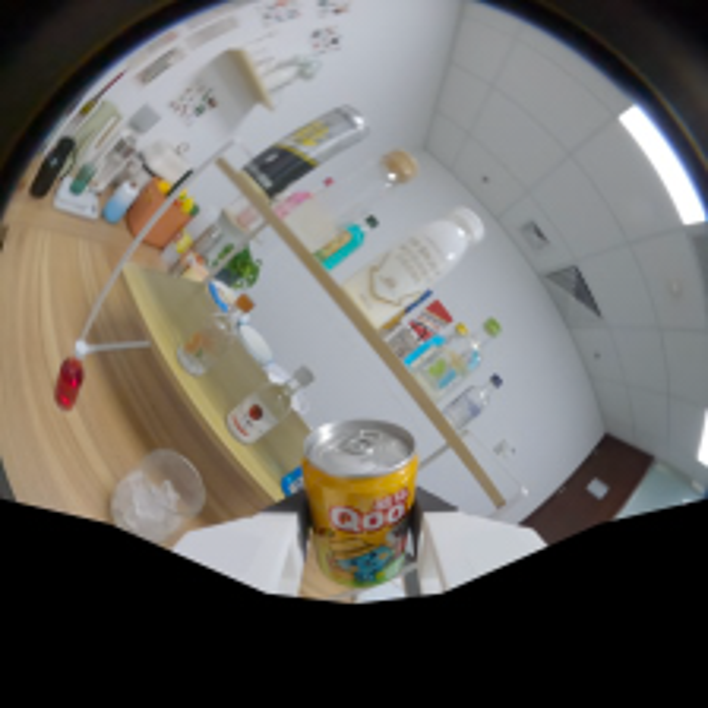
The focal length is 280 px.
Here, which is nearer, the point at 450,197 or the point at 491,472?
the point at 450,197

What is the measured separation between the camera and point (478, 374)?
203.6cm

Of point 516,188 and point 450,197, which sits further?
point 450,197

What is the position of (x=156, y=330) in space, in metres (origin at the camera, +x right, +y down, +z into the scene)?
(-0.206, -0.027, 0.233)

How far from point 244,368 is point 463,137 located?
2.18m

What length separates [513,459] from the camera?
207.6 cm

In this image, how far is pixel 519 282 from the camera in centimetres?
197.3

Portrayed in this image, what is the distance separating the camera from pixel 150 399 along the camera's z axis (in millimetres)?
342

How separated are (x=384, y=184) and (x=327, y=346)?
1847 millimetres

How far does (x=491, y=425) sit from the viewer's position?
2061 millimetres

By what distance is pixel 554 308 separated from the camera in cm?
197.2

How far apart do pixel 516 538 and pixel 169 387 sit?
511mm

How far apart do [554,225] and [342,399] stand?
2.07 metres

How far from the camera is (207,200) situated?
41.99 inches

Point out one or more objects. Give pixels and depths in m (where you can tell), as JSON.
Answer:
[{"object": "yellow can", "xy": [358, 497], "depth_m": 0.091}, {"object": "clear cup", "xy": [156, 494]}]

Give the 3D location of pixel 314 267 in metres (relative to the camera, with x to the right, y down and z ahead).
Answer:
(-0.031, -0.070, 0.209)

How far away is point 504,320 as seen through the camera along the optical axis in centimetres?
200.0

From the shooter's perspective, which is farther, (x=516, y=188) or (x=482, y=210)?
(x=482, y=210)
